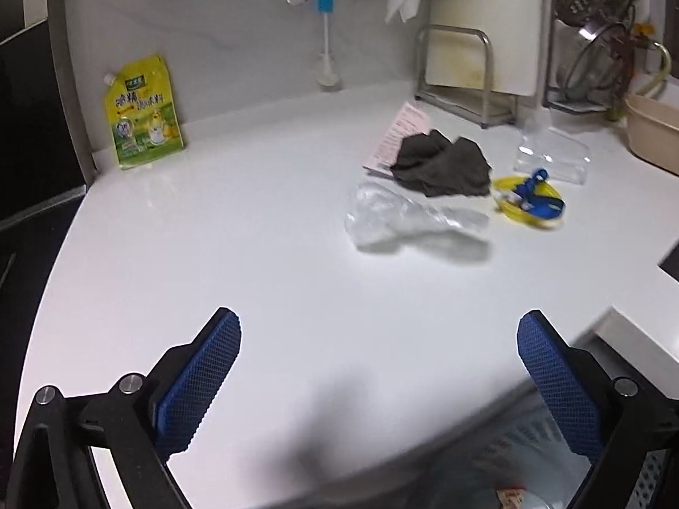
Suppose the robot wants the tan bowl @ (669,137) dead centre in its view. Should it rotate the camera right or left?
right

Scanning the photo from its right edge to its left, does the centre come before or after the yellow pouch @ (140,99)?
before

When the tan bowl @ (669,137) is dragged toward the photo's centre, which side of it trails, left or right?
right

